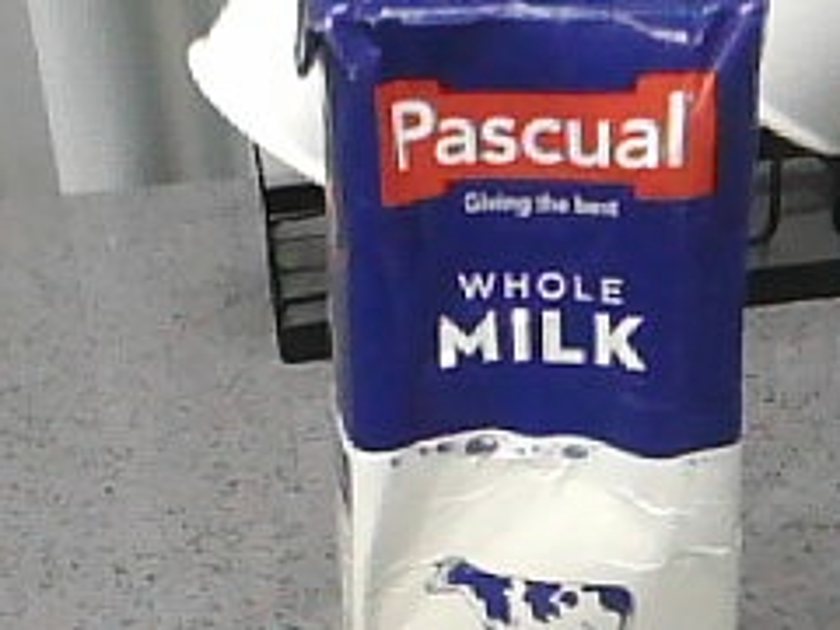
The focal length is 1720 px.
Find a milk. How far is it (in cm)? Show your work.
Location: (540, 127)
Edge pixels: (337, 385), (735, 358)
Size in pixels = sqrt((735 - 337)^2 + (385 - 358)^2) = 399 px
Actual size: about 6.8 cm
Depth = focal length * actual size / size in pixels = 1720 * 6.8 / 399 = 29.3 cm
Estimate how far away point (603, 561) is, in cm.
30.9
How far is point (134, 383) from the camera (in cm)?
58.4
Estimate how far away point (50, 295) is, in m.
0.653
